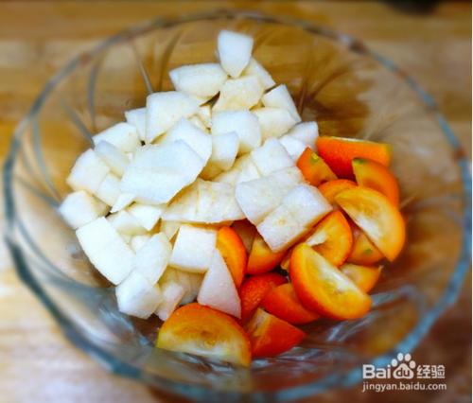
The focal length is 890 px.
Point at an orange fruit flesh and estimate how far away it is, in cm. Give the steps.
Position in the image: (205, 335)
Opposite edges: (163, 324), (250, 347)
Span in the image = √((250 - 163)² + (347 - 324)²) = 90 px
Real span ≈ 3.2 cm
Depth = focal length · real span / span in the image = 890 · 3.2 / 90 = 31.6 cm
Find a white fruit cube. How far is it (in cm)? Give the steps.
Position in the image: (161, 171)
Opposite edges: (121, 189), (198, 155)
Span in the image = √((198 - 121)² + (189 - 155)²) = 84 px
Real span ≈ 3.1 cm
Depth = focal length · real span / span in the image = 890 · 3.1 / 84 = 32.8 cm
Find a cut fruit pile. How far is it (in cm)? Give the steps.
Position in the image: (235, 213)
Opposite edges: (76, 162), (394, 258)
Span in the image = √((394 - 76)² + (258 - 162)²) = 332 px
Real span ≈ 12.3 cm
Depth = focal length · real span / span in the image = 890 · 12.3 / 332 = 33.0 cm
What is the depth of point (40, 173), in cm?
33.0
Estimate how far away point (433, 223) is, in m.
0.329
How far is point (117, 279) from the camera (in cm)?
32.5
